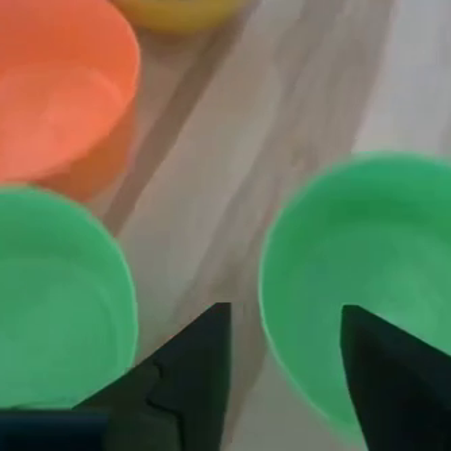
Question: Which direction, right or left, would a camera pan that heads away from the green mini bowl located at <403, 238>?
[A] right
[B] left
Answer: [B]

Question: If the orange bowl located at <4, 81> were slid sideways to the farther side edge of the photo, which edge would it reach, right or left?
[A] left
[B] right
Answer: [B]

